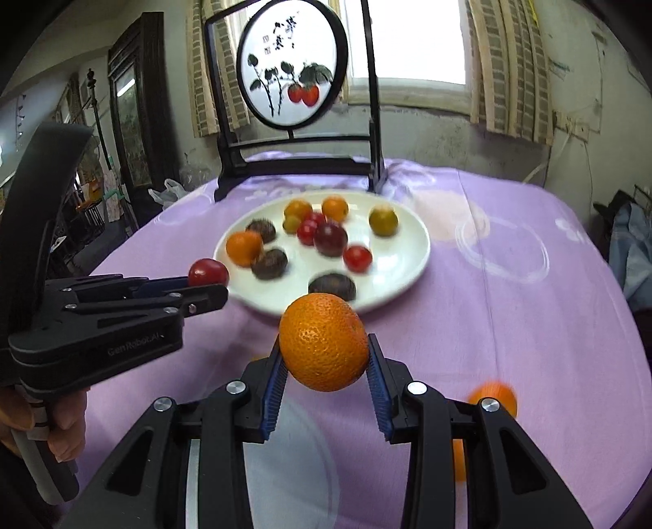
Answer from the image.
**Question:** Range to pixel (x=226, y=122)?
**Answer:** 463 mm

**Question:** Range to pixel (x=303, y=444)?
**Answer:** 151 mm

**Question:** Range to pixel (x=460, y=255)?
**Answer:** 282 mm

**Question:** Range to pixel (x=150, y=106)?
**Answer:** 931 mm

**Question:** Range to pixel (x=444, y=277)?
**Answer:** 262 mm

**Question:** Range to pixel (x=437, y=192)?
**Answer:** 399 mm

